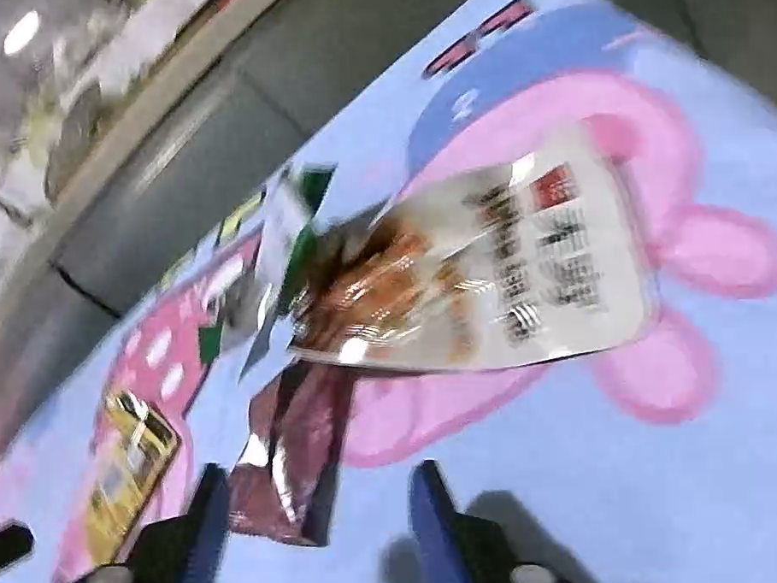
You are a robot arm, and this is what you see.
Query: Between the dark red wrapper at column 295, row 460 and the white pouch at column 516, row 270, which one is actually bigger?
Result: white pouch
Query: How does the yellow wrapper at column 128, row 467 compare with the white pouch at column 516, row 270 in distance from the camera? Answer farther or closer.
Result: farther
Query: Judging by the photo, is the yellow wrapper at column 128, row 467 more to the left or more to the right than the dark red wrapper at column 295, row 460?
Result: left
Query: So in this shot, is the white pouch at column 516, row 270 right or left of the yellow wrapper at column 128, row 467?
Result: right
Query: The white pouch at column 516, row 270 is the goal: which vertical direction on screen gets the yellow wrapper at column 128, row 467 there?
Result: up
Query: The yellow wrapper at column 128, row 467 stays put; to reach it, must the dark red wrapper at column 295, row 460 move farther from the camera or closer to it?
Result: farther
